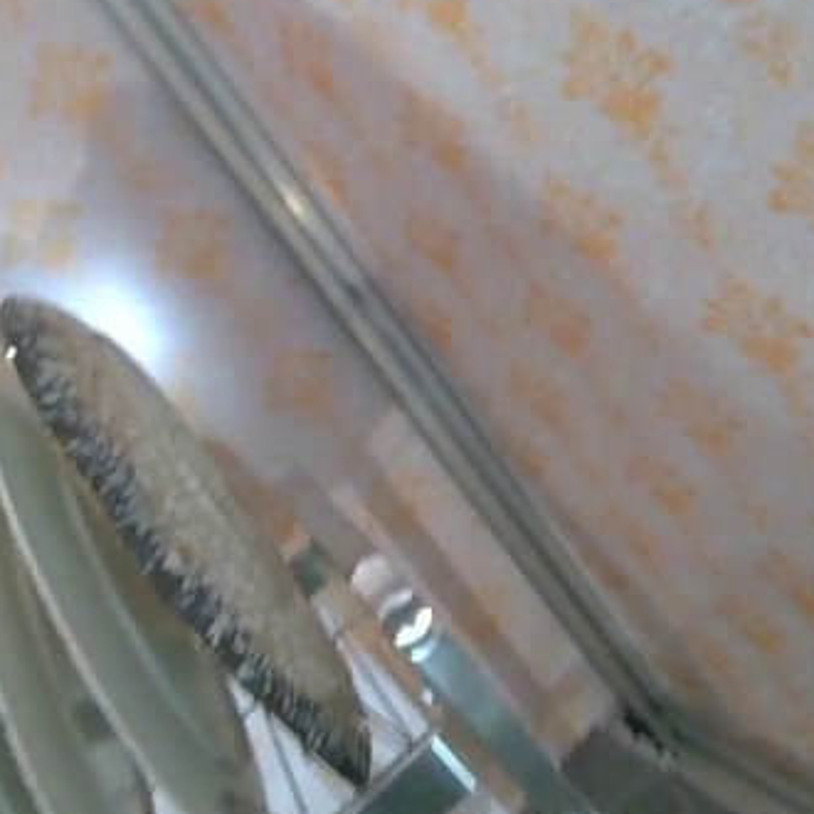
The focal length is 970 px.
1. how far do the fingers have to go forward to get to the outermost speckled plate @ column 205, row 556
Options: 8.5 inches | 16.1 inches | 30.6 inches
8.5 inches
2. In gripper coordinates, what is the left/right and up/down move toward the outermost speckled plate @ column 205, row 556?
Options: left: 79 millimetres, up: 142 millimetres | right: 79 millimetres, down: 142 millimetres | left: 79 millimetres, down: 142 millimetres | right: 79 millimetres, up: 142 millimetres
left: 79 millimetres, down: 142 millimetres
